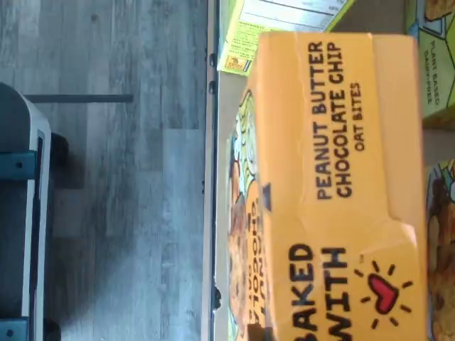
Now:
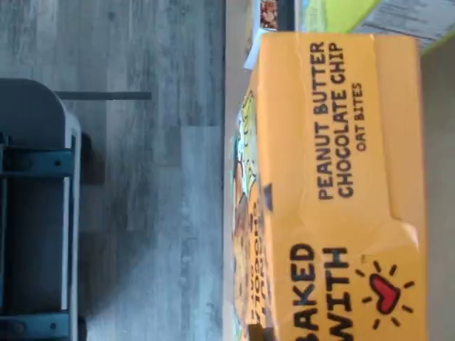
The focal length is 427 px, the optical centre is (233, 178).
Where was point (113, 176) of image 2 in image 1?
[93, 180]
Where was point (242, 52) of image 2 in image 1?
hidden
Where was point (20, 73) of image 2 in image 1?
[1, 76]
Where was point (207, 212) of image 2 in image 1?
[188, 217]
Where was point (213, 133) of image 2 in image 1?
[196, 136]
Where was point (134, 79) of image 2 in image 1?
[115, 82]
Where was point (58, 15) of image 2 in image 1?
[40, 18]
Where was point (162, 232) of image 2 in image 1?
[142, 237]
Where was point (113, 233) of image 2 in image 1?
[92, 238]
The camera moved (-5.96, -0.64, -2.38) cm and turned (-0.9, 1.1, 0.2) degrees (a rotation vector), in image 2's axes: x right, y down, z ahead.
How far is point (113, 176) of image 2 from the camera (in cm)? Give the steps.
Match in image 1: (93, 180)
Lens distortion: small
Without the rotation = (93, 180) rotated by (0.9, -1.1, -0.2) degrees = (84, 174)
Parallax in x = 84 - 113 = -29 px
Pixels from centre = 84 - 233 = -149 px
Depth = (focal length × move right - pixels from centre × move ahead) / parallax = (427 × (-5.96) - (-149) × (-2.38)) / (-29) = (-2544.92 - 354.62) / (-29) = -2899.54 / (-29) = 100.0 cm
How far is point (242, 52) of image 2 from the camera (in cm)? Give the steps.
Match in image 1: hidden, so can't triangulate
Estimated depth ≈ 97.6 cm
